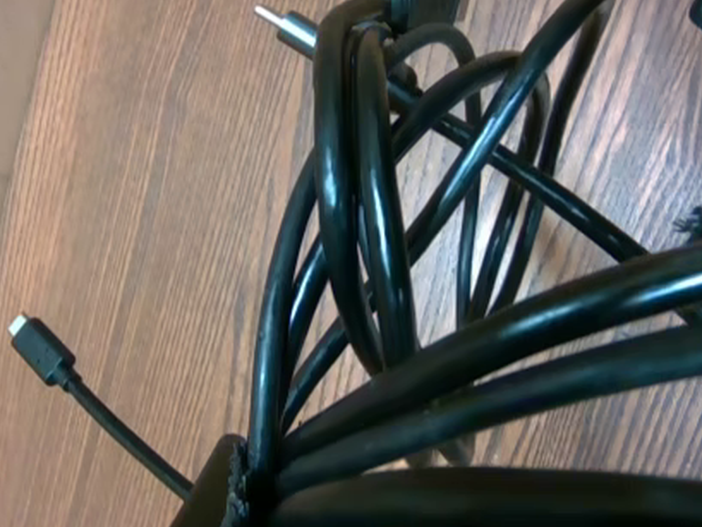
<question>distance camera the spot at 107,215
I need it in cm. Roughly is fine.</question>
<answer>Somewhere near 38cm.</answer>
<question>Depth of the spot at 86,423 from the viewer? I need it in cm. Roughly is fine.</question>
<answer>37cm.</answer>
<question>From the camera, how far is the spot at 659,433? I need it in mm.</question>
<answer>Estimated at 243mm.</answer>
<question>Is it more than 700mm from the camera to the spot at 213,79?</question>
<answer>no</answer>
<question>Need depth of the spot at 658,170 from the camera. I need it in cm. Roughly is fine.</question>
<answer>25cm.</answer>
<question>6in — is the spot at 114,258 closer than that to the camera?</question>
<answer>no</answer>
